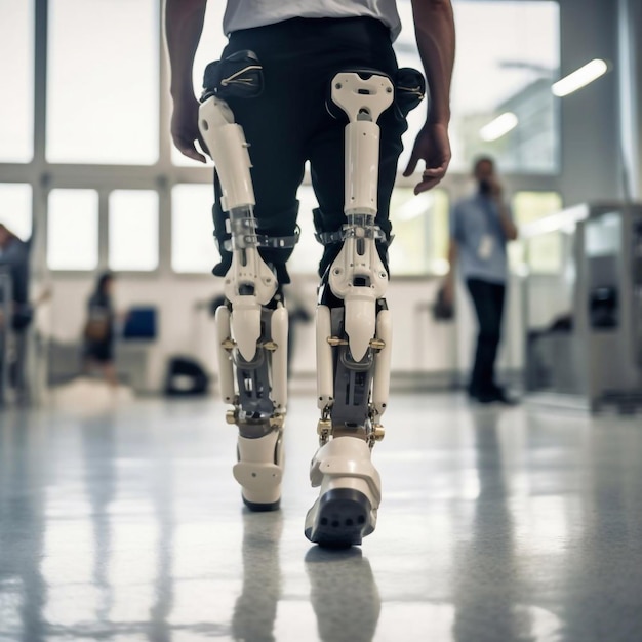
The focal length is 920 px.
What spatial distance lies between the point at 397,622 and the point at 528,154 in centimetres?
936

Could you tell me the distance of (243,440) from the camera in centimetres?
177

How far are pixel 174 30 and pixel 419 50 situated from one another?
18.6 inches

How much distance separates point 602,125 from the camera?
9.83 m

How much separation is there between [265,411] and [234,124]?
535 millimetres

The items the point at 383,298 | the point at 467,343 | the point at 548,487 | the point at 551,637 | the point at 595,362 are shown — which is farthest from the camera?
the point at 467,343

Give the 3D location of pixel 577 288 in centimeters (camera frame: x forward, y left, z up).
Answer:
(540, -151, 19)

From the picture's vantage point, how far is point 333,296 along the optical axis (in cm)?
157

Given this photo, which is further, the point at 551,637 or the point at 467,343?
the point at 467,343

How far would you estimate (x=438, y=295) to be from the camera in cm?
890

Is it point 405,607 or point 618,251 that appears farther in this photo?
point 618,251

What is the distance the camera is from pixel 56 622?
1.05 meters

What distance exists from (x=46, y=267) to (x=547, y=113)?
550 centimetres

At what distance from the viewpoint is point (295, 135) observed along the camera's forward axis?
164 centimetres

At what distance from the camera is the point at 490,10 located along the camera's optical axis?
9.86 metres

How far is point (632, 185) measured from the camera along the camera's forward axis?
9.55 m

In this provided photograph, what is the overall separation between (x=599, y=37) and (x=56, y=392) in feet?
22.0

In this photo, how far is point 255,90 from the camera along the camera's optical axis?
5.19ft

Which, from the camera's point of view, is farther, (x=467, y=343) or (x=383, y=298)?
(x=467, y=343)

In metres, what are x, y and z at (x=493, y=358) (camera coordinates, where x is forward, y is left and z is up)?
(5.69, -1.07, -0.23)

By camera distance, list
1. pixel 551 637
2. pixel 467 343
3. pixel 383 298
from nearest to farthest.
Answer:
pixel 551 637, pixel 383 298, pixel 467 343

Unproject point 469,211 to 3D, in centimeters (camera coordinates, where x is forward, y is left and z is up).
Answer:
(571, -92, 68)

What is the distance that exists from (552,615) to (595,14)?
9.92m
